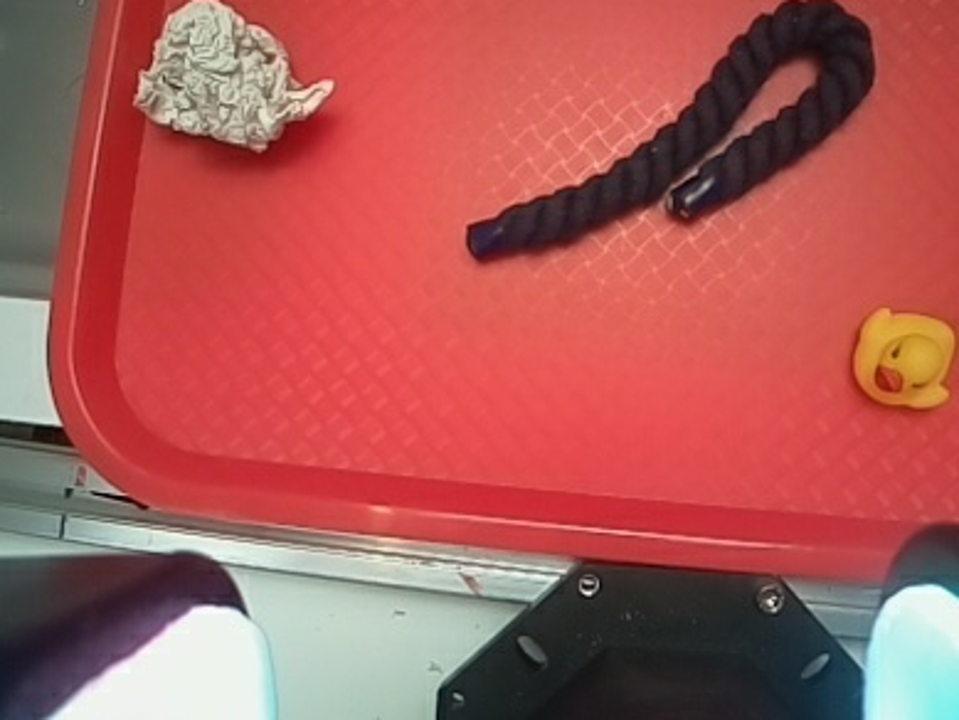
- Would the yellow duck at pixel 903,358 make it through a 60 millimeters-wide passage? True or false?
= true
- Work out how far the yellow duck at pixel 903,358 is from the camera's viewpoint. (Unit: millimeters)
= 267
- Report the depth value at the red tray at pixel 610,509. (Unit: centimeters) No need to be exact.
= 28
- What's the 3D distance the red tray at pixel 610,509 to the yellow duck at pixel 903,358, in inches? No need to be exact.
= 4
